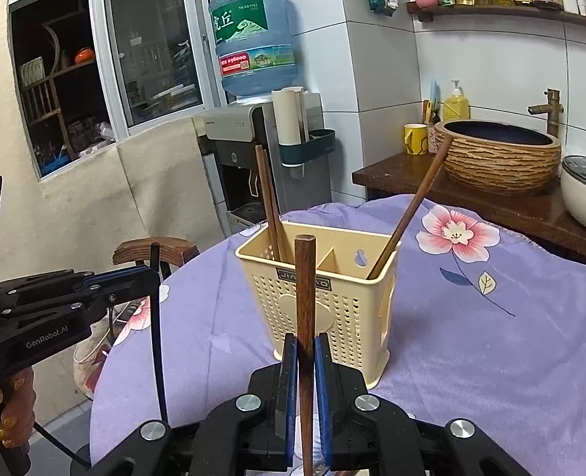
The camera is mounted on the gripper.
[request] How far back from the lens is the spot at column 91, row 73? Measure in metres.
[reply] 0.887
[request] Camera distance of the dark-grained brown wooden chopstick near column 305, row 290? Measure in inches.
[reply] 4.3
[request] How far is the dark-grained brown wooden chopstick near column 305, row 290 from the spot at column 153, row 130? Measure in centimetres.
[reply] 109.8
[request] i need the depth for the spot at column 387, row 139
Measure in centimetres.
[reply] 101.8
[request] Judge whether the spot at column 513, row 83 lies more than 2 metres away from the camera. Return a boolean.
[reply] False
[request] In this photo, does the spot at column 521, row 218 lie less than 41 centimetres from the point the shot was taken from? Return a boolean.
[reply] False
